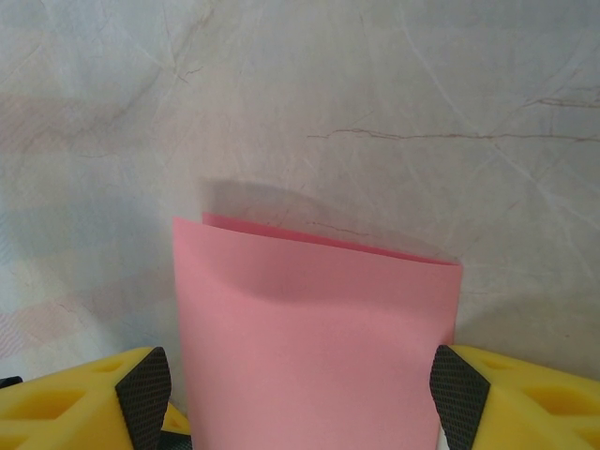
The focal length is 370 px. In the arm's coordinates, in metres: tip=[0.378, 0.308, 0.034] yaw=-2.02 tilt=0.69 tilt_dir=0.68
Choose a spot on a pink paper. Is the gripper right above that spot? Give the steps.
Pink paper: at (311, 333)
Where the gripper would land: (342, 334)
Error right in the picture ≈ -0.012 m
Error up in the picture ≈ -0.003 m
Picture right, in the arm's axes = (cos(yaw), sin(yaw)) = (cos(-2.02), sin(-2.02)) = (-0.434, -0.901)
Picture up, in the arm's axes = (-sin(yaw), cos(yaw)) = (0.901, -0.434)
Move = error right × picture right + error up × picture up = -0.012 × (-0.434, -0.901) + (-0.003) × (0.901, -0.434) = (0.003, 0.012) m
Target = tip + move = (0.378, 0.308) + (0.003, 0.012) = (0.381, 0.320) m
Length of the move = √(0.003² + 0.012²) = 0.012 m
Lined up (within 0.02 m)? 0.012 < 0.02, so yes
